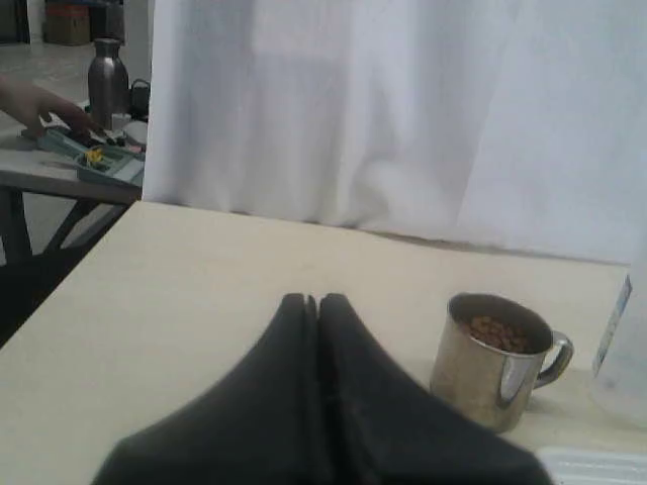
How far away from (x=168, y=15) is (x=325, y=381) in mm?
564

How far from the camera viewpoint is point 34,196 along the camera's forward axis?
79.0cm

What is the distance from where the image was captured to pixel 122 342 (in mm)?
429

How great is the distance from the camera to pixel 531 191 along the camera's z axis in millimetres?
677

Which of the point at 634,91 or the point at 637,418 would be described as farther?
the point at 634,91

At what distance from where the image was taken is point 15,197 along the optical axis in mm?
733

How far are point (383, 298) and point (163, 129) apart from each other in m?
0.339

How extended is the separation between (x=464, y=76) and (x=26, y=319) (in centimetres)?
53.3

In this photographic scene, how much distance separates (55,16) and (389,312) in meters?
4.498

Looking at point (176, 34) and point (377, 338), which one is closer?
point (377, 338)

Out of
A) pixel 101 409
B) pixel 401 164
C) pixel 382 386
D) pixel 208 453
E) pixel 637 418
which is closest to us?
pixel 208 453

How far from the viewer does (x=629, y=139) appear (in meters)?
0.659

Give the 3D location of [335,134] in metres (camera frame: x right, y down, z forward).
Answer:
(0.017, -0.109, 0.636)

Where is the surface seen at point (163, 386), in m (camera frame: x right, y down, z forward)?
(-0.123, 0.130, 0.390)

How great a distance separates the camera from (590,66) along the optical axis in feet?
2.021

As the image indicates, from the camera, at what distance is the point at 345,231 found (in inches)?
27.38

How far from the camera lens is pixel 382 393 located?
73mm

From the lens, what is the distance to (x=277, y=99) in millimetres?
614

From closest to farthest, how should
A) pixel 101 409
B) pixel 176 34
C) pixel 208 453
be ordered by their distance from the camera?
pixel 208 453, pixel 101 409, pixel 176 34

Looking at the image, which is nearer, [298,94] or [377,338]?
[377,338]

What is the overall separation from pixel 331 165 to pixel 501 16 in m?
0.267

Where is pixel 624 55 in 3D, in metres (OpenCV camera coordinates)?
(0.369, -0.201, 0.613)

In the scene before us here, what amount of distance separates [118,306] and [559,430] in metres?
0.399
